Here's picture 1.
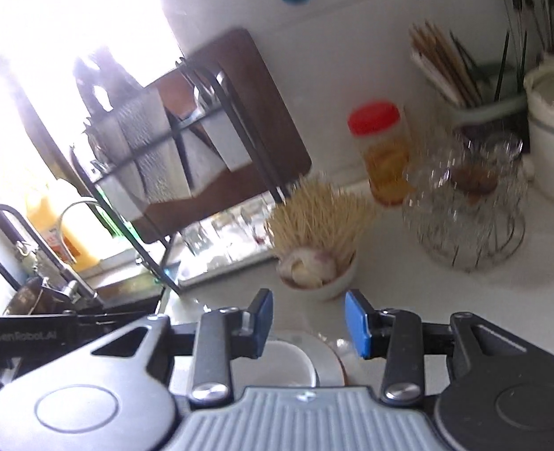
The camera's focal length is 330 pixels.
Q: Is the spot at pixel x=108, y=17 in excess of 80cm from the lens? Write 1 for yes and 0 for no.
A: 0
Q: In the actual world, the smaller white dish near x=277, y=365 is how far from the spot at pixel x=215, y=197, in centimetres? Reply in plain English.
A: The real-world distance between the smaller white dish near x=277, y=365 and the spot at pixel x=215, y=197 is approximately 32.9cm.
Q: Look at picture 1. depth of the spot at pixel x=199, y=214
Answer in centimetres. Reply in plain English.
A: The camera is separated from the spot at pixel x=199, y=214 by 62.2cm.
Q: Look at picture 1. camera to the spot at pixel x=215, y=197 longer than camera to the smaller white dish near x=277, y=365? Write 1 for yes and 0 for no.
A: 1
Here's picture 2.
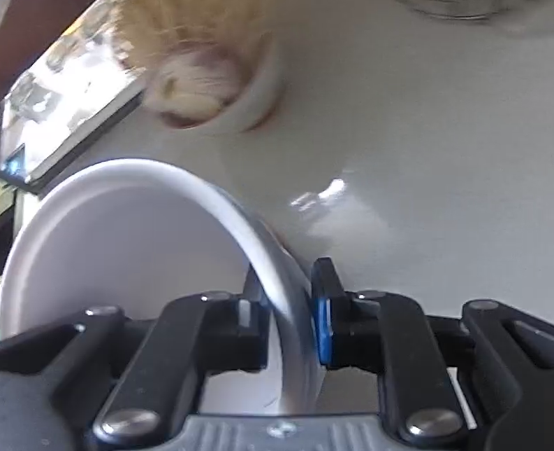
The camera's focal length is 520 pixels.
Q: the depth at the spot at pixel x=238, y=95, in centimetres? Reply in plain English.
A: The camera sees the spot at pixel x=238, y=95 at a depth of 35.4cm.
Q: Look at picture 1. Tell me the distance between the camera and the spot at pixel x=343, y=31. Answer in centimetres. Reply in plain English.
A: From where the picture was taken, the spot at pixel x=343, y=31 is about 48.0cm away.
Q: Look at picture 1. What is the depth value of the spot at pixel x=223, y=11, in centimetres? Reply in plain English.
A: Relative to the camera, the spot at pixel x=223, y=11 sits at a depth of 47.5cm.
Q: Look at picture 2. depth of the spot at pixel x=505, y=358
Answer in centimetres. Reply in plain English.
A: In camera coordinates, the spot at pixel x=505, y=358 has a depth of 7.2cm.
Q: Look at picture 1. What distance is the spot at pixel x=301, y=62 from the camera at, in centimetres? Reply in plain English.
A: The camera is separated from the spot at pixel x=301, y=62 by 52.1cm.
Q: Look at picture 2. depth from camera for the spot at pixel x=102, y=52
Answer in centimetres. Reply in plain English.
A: The spot at pixel x=102, y=52 sits 54.0cm from the camera.
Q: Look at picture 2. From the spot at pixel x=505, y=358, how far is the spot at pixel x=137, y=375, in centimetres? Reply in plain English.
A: The segment joining the spot at pixel x=505, y=358 and the spot at pixel x=137, y=375 has a length of 5.5cm.
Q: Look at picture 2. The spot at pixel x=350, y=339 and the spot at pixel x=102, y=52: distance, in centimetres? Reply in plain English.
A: The actual distance between the spot at pixel x=350, y=339 and the spot at pixel x=102, y=52 is close to 53.6cm.
